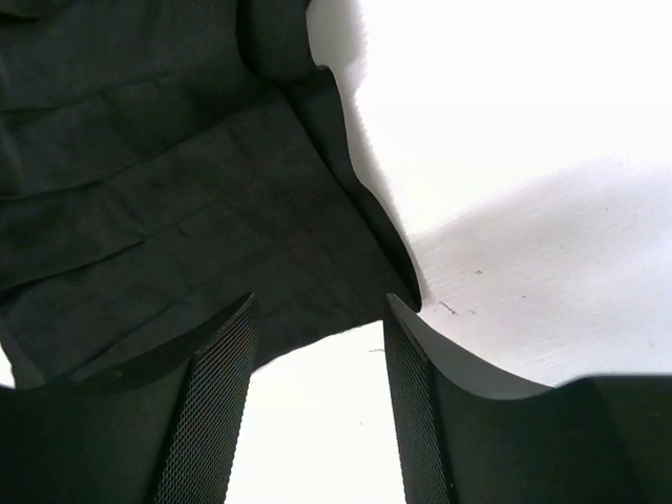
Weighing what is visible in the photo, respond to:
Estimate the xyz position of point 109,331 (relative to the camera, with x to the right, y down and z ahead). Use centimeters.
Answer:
(-18.2, 6.0, 33.1)

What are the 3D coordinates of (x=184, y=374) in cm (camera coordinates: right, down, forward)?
(-3.0, 2.4, 8.2)

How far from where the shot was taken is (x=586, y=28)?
19.4cm

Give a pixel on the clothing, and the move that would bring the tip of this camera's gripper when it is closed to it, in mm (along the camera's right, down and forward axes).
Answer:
(159, 179), offset (-112, -69, 126)

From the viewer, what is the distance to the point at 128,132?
264 millimetres

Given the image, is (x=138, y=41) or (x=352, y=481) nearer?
(x=138, y=41)

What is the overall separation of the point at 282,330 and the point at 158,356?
0.678 feet

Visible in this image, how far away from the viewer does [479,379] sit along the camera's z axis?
0.250 feet

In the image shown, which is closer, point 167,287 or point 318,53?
point 318,53

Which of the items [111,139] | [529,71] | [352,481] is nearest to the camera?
[529,71]

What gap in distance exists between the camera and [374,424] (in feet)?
1.03

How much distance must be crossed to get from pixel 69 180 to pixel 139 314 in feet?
0.36

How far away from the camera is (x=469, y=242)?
24.4 centimetres

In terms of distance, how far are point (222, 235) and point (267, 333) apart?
77mm

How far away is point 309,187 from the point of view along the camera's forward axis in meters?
0.25

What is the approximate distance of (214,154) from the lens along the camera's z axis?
0.850 feet

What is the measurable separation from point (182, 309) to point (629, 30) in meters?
0.31

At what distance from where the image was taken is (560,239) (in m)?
0.23
